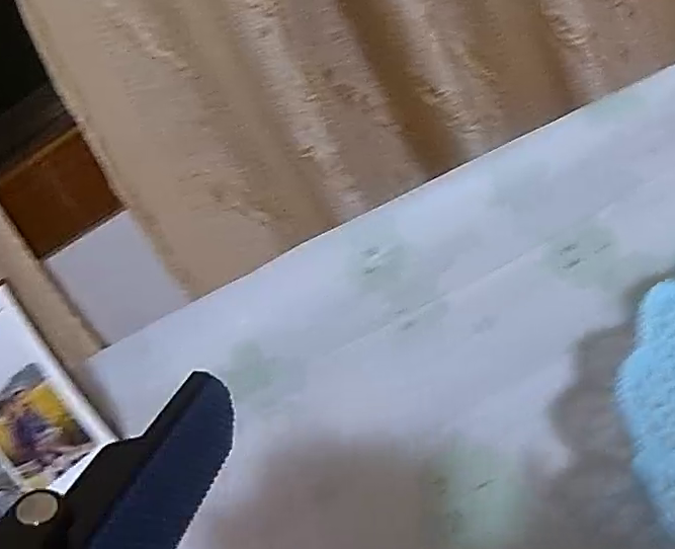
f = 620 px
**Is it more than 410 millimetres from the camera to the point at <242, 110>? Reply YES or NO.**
YES.

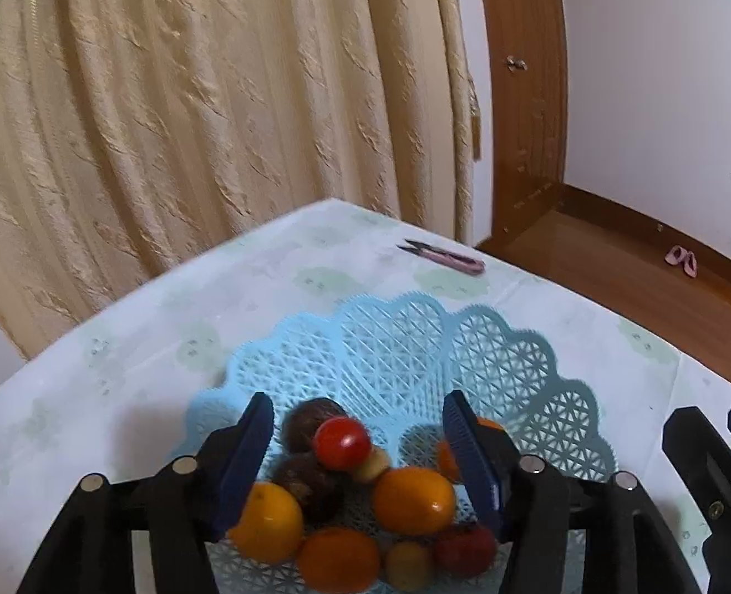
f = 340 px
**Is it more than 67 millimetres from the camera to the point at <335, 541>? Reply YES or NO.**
YES.

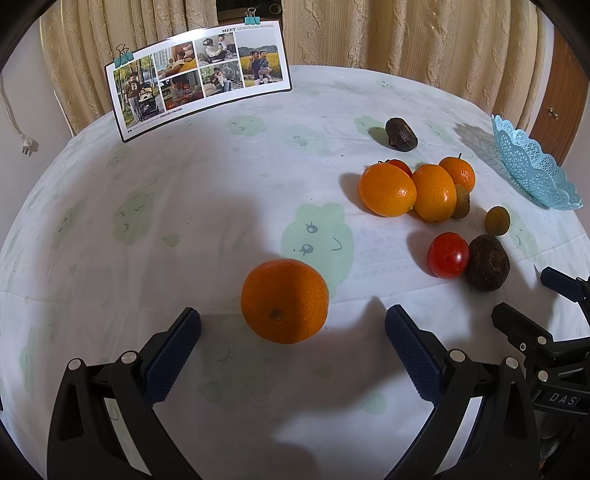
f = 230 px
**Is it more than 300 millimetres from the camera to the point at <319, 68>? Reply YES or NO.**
YES.

